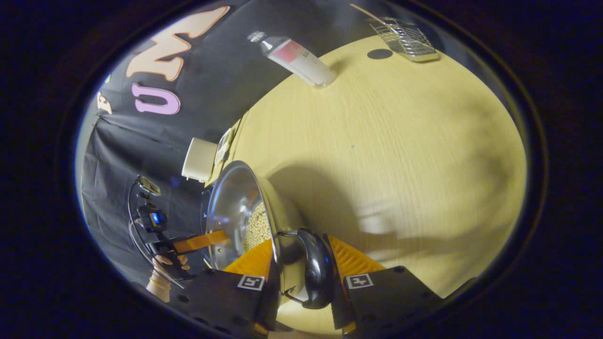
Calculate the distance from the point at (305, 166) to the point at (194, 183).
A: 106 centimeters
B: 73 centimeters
A
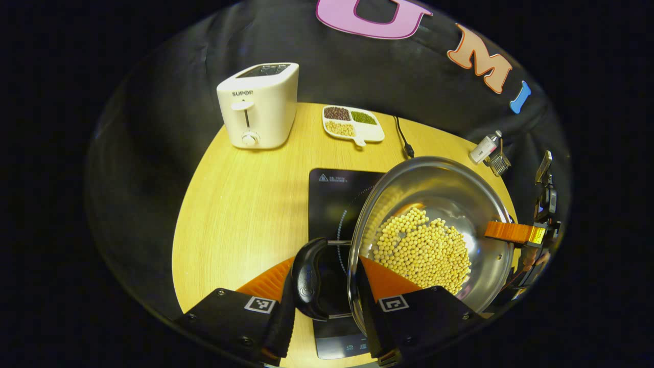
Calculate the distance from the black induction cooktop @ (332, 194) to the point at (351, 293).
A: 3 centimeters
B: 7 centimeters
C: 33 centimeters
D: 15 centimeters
D
